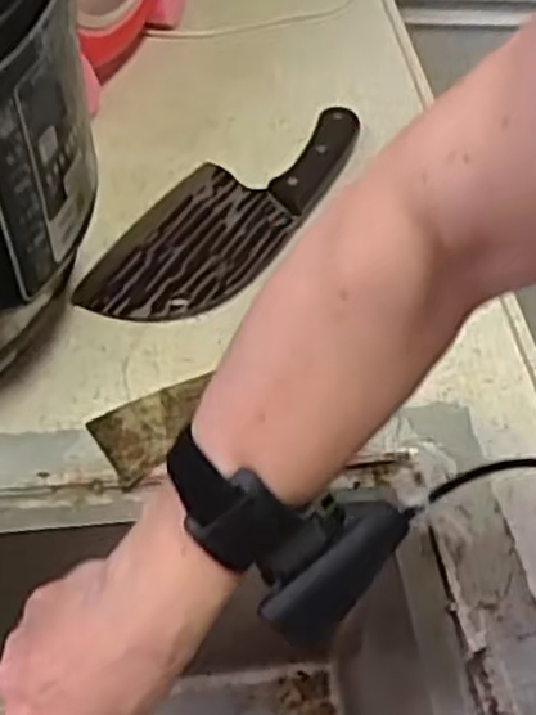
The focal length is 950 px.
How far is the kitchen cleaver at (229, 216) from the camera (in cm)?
64.0
